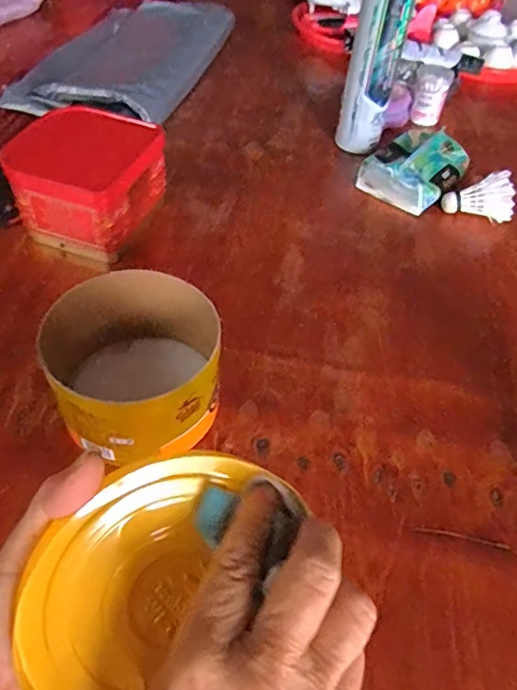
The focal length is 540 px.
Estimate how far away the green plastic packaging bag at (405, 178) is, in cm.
73.6
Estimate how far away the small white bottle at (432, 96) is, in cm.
85.6
